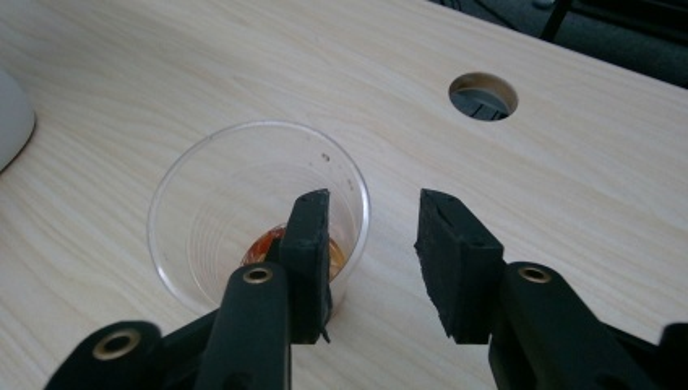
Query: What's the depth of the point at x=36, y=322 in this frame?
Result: 18.6 cm
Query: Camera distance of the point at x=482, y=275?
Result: 7.7 cm
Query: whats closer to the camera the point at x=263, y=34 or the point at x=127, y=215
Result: The point at x=127, y=215
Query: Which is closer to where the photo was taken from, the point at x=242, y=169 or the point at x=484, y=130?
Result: The point at x=242, y=169
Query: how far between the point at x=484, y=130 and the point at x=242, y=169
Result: 17.4 cm
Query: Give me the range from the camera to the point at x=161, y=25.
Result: 31.5 cm
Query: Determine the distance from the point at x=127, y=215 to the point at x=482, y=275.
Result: 21.7 cm
